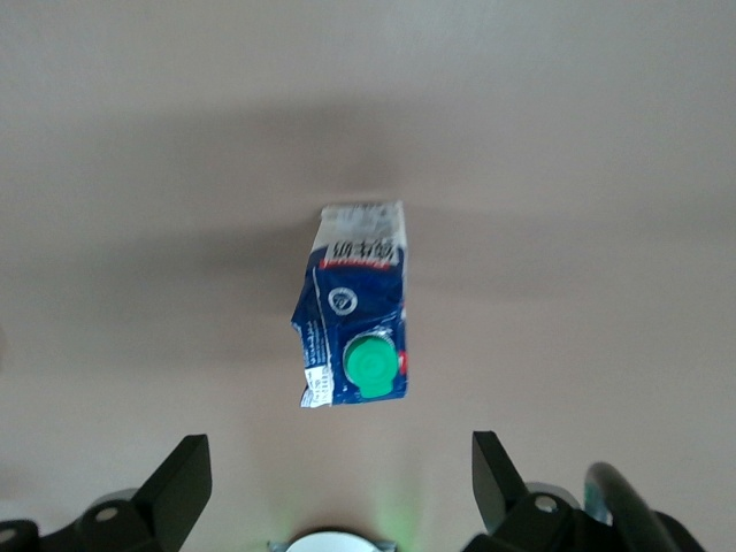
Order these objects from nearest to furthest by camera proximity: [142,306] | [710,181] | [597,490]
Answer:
[597,490] → [710,181] → [142,306]

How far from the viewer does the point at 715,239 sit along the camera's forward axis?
434mm

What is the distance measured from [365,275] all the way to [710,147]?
348 millimetres

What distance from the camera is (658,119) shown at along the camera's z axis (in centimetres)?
38.6

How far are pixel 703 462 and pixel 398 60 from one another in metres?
0.611

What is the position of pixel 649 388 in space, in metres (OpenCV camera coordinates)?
(0.324, 0.129, 0.514)

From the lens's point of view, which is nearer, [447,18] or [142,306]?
[447,18]

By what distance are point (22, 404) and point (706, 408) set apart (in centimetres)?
82.9

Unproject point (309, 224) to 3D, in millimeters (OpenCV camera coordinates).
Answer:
(-60, -52, 436)

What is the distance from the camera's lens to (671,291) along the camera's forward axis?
1.506ft

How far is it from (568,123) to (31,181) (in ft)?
1.644

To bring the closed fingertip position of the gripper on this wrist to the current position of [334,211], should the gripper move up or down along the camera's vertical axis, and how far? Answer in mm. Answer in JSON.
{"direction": "up", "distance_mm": 123}

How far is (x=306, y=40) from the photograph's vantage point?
0.366 m

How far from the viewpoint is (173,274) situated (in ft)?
1.514

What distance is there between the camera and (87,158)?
1.348 ft

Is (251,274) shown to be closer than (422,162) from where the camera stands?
No

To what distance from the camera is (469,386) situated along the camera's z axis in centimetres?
51.7

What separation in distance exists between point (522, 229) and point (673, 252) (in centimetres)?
15.6

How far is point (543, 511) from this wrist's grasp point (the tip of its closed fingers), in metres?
0.081

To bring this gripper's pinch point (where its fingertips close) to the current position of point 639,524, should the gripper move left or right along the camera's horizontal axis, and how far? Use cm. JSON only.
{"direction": "right", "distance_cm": 6.8}

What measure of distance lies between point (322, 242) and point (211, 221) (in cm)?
15.2

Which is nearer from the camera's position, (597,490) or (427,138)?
(597,490)

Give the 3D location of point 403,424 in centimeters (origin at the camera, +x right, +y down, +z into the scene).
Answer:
(4.0, 18.0, 54.5)

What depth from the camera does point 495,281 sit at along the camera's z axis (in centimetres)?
45.8

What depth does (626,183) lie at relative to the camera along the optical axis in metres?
0.411

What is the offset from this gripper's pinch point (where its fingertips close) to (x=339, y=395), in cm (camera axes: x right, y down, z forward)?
(-0.8, 1.1, 10.6)

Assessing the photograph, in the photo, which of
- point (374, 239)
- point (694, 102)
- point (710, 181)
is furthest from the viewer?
point (710, 181)
